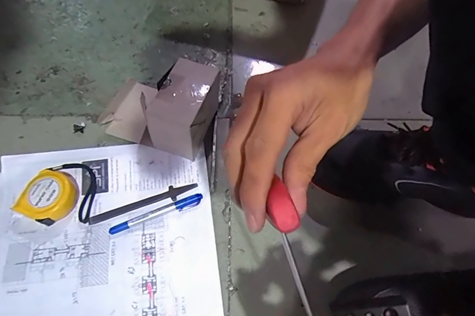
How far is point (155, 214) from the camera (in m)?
0.43
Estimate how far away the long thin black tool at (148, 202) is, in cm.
45.4
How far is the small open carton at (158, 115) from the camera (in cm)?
48.3
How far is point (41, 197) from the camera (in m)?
0.42
